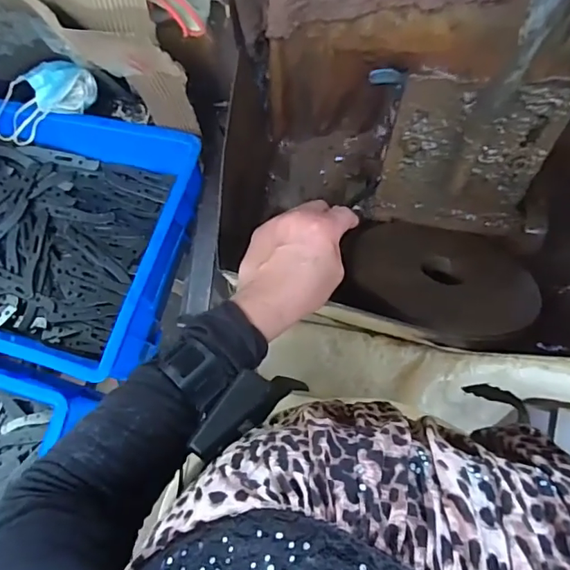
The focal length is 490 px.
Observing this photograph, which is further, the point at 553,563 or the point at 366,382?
the point at 366,382

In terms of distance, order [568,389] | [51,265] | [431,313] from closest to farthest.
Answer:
[431,313]
[568,389]
[51,265]

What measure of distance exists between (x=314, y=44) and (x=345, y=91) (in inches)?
3.55

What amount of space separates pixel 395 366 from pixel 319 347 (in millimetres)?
84

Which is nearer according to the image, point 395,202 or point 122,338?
point 122,338

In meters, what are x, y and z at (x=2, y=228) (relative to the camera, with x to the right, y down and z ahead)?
(-0.390, -0.078, 0.636)

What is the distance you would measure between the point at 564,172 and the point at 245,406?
1.518 ft

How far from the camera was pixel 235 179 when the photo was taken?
0.471 m

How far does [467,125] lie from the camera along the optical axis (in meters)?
0.478

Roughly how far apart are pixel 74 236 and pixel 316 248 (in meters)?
0.397

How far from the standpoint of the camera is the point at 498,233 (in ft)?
1.953

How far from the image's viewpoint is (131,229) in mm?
642

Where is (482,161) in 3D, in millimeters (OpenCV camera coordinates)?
(196, -123, 521)

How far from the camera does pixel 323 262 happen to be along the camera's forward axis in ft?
1.301

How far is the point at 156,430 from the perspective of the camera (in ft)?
1.047

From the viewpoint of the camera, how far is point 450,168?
20.99 inches

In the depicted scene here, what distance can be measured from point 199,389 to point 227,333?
0.047 m

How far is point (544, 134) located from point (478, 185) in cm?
7.7

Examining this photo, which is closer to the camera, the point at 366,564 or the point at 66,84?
the point at 366,564

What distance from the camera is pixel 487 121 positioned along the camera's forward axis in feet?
1.514

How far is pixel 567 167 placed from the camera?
57.3cm

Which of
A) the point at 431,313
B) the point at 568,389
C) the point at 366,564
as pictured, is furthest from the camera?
the point at 568,389

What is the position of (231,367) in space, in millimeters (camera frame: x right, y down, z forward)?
(-40, 61, 356)
